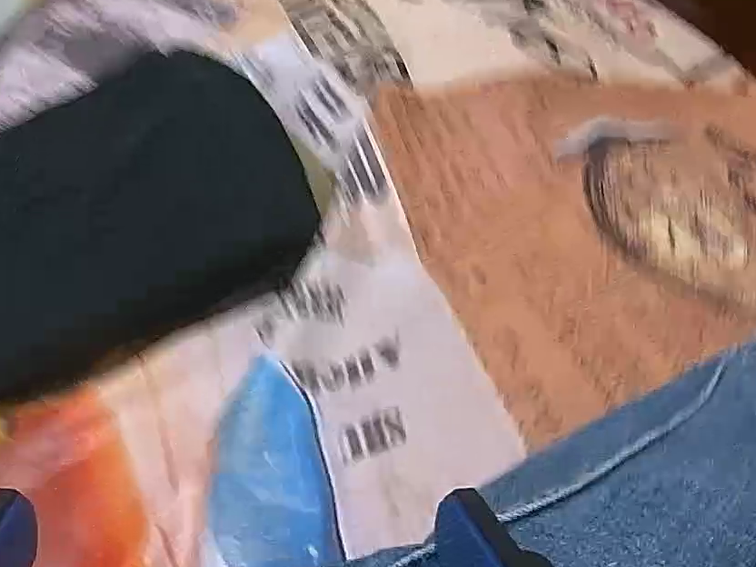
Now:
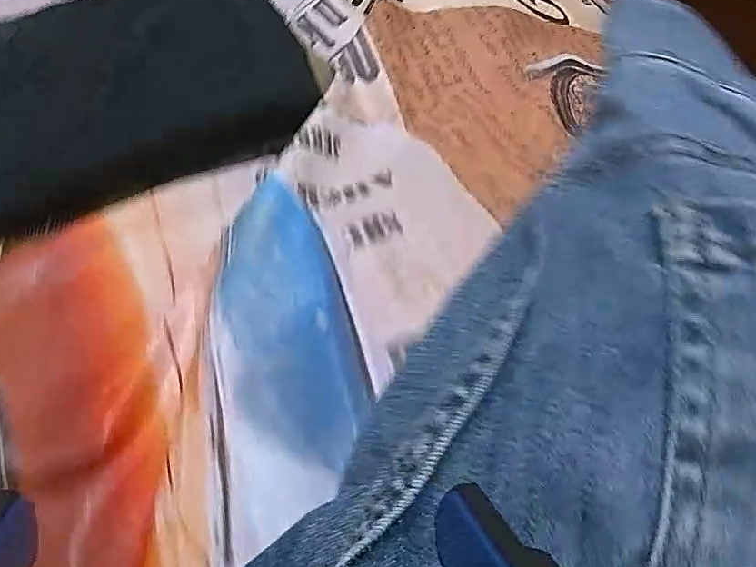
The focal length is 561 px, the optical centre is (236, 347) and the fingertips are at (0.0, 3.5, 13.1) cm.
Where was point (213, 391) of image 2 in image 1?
out of view
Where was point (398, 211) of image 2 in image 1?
[402, 409]
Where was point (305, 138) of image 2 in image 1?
[302, 301]
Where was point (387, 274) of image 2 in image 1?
[384, 501]
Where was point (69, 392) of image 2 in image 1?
out of view
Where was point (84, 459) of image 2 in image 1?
out of view
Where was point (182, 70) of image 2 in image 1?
[169, 204]
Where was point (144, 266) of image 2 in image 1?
[141, 454]
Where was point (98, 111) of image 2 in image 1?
[90, 252]
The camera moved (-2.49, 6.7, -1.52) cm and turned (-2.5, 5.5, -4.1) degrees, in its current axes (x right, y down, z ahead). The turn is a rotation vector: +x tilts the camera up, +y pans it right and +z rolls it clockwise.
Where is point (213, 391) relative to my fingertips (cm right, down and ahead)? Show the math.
In image 1: out of view, so can't triangulate
Depth by eye ≈ 18.4 cm
Right of the camera = (x - centre x) · depth / focal length = (213 - 236) · 18.4 / 561 = -0.8 cm
Down from the camera = (y - centre y) · depth / focal length = (391 - 347) · 18.4 / 561 = 1.4 cm
Offset = (right, down, depth) - fingertips = (-0.8, 1.4, 18.4) - (0.0, 3.5, 13.1) = (-0.8, -2.1, 5.3) cm
Is that point where the fingertips would close? no
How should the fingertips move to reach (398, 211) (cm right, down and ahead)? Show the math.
In image 1: (402, 409)
Lens distortion: small
With the camera's turn undone = (402, 409) rotated by (2.5, -5.5, 4.1) degrees = (341, 393)
Shift in y = 393 - 211 = 182 px
Pixels from centre = 393 - 347 = 46 px
Depth = (focal length · move down - pixels from centre · move ahead) / shift = (561 · 6.7 - 46 · (-1.52)) / 182 = (3758.7 - (-69.92)) / 182 = 3828.62 / 182 = 21.0 cm
Right of the camera ≈ 6.4 cm
Down from the camera ≈ -5.4 cm
Offset = (right, down, depth) - fingertips = (6.4, -5.4, 21.0) - (0.0, 3.5, 13.1) = (6.4, -8.9, 7.9) cm
Is that point where the fingertips would close? no
